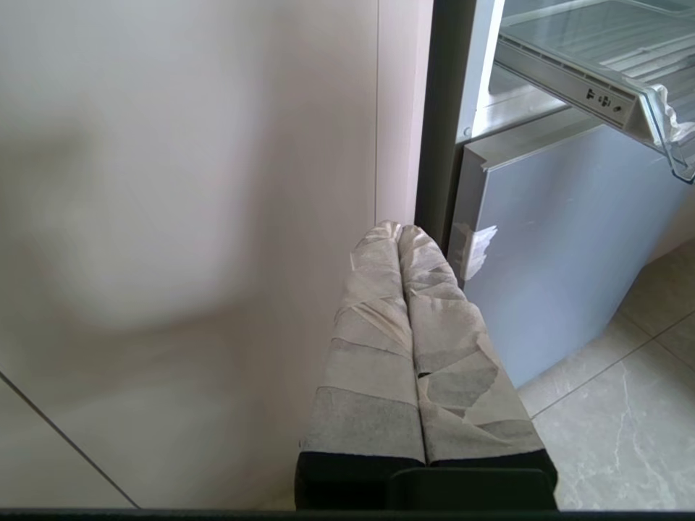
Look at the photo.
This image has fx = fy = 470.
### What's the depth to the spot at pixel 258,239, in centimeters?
56.4

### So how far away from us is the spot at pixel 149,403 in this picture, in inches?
25.6

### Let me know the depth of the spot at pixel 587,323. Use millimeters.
1149

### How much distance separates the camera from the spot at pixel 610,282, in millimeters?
1048

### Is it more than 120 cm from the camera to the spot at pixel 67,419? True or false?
False

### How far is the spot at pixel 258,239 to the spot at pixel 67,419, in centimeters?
32.7

